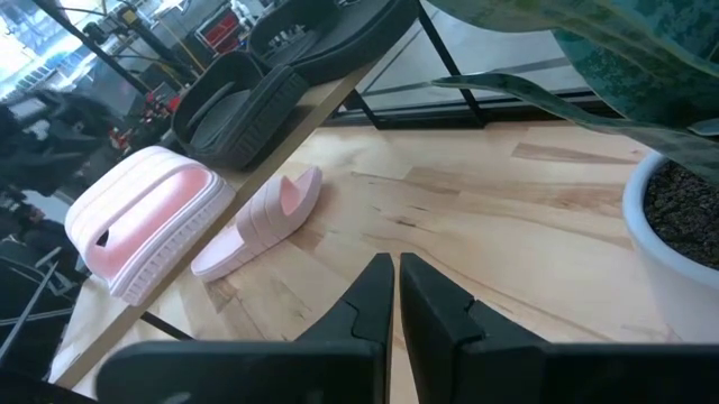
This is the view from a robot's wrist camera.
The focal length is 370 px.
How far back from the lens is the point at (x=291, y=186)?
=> Around 53.6 cm
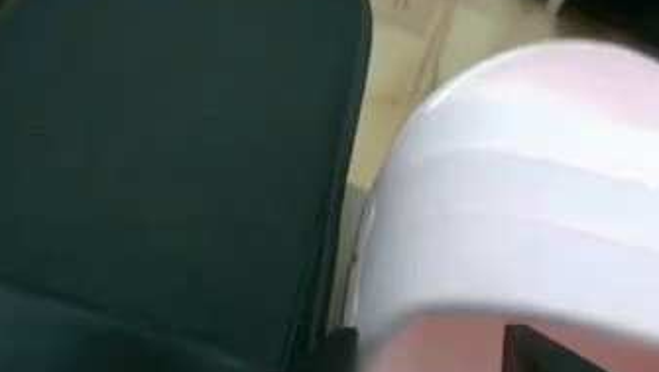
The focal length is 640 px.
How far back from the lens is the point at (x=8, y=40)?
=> Around 15.3 cm
